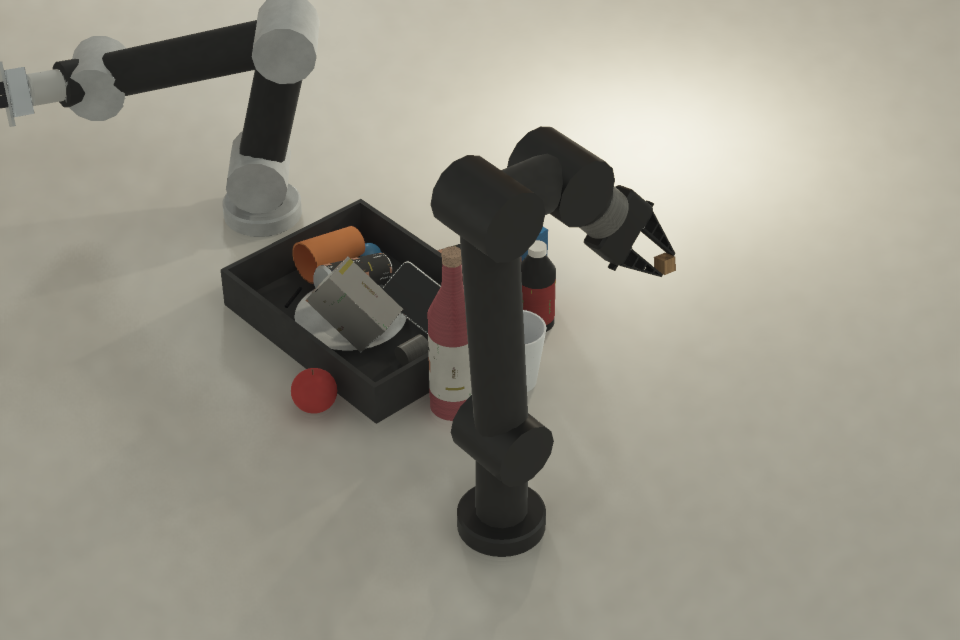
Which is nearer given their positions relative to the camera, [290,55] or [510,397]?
[510,397]

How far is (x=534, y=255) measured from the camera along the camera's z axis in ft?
9.680

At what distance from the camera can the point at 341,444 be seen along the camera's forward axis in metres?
2.827

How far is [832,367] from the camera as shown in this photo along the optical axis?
9.728 feet

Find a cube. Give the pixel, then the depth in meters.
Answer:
(665, 263), 2.612 meters

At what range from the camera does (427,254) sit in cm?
309.6

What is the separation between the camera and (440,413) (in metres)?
2.866

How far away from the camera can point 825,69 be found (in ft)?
12.037

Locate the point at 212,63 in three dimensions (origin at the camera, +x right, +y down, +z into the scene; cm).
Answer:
(-45.0, -43.2, 309.5)

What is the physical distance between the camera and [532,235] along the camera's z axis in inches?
90.77

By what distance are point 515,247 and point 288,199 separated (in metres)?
1.053

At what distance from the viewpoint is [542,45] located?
12.277ft

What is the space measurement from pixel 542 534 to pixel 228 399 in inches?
22.67

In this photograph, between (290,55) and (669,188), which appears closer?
(290,55)

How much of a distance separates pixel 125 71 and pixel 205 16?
0.692 metres

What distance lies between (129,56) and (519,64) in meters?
0.855

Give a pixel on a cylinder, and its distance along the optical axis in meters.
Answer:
(411,349), 2.948 meters

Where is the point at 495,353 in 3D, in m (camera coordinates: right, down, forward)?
(0.020, 0.044, 2.421)

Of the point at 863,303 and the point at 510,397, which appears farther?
the point at 863,303
